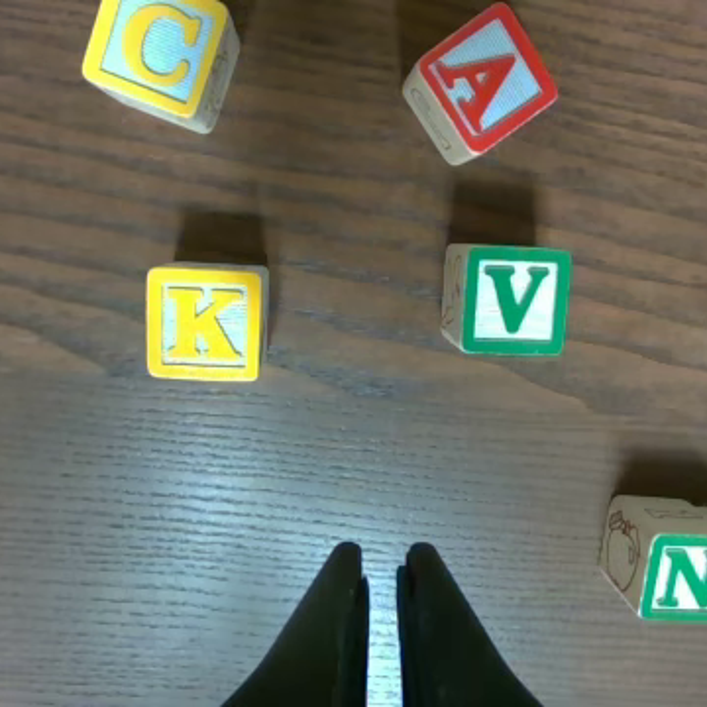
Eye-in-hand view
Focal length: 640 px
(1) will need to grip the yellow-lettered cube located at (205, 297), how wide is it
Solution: 1.2 inches
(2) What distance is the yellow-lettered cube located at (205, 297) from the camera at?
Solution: 6.7 inches
